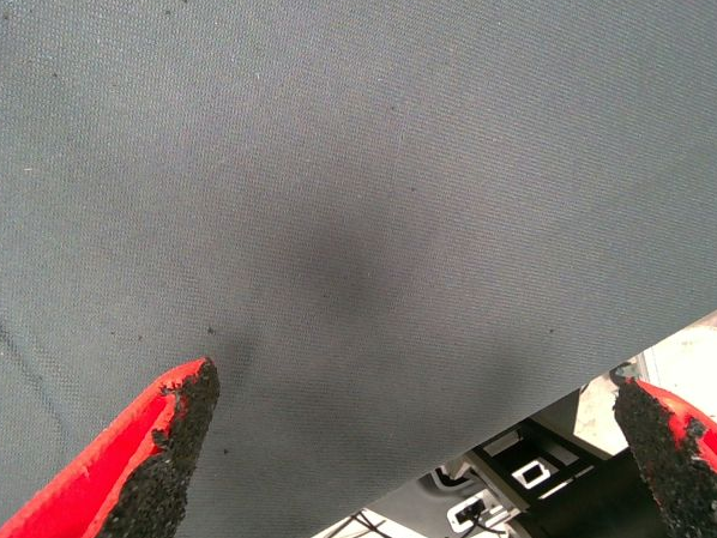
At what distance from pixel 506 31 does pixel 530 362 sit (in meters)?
0.11

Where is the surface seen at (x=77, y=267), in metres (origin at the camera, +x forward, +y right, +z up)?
(0.122, -0.073, 0.000)

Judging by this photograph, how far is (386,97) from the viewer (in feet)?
0.43

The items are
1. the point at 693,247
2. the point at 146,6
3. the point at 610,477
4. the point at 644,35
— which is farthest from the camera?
the point at 610,477

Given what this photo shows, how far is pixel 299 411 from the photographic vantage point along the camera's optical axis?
0.472 feet

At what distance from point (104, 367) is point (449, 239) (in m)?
0.10

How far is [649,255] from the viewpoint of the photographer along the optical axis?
6.30 inches

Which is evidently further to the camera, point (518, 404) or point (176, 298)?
point (518, 404)

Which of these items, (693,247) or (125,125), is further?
(693,247)

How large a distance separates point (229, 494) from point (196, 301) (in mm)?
63

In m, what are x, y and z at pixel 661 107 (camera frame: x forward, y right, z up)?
(0.149, 0.100, 0.053)

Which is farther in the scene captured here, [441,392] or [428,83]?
[441,392]

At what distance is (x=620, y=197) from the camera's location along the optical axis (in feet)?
0.50

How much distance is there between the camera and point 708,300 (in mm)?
171

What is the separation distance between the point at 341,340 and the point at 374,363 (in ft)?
0.04

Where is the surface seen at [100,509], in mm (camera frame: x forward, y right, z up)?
(64, -35, -33)

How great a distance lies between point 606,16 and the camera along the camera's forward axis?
0.453 ft

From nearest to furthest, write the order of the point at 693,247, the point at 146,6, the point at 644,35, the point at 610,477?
the point at 146,6, the point at 644,35, the point at 693,247, the point at 610,477

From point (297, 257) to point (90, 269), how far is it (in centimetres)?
5.4

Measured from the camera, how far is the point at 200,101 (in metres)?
0.12

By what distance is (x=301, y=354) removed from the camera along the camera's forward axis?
0.14m

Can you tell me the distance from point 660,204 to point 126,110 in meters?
0.17

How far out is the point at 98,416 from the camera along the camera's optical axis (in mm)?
131
